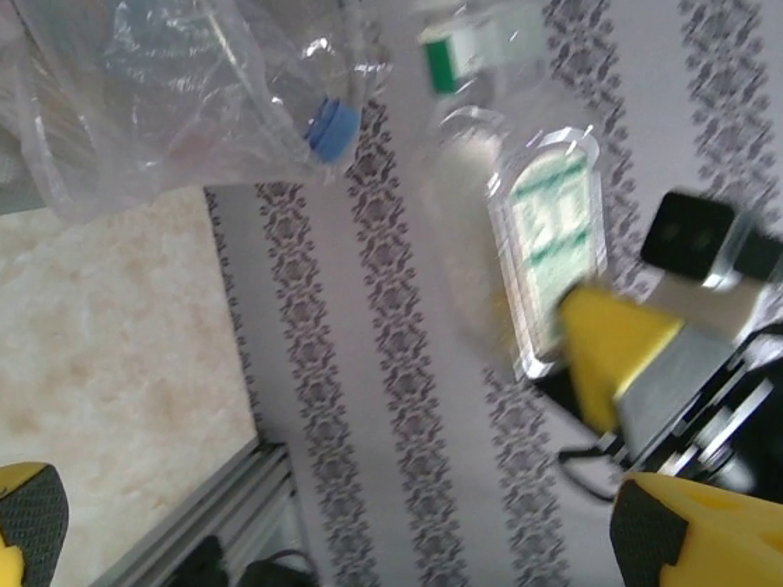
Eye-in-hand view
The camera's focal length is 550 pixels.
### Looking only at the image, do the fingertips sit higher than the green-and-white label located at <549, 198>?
No.

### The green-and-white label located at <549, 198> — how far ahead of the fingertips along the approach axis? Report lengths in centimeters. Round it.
I'd say 12 centimeters.

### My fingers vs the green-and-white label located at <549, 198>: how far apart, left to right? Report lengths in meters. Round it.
Looks like 0.07 meters to the right.

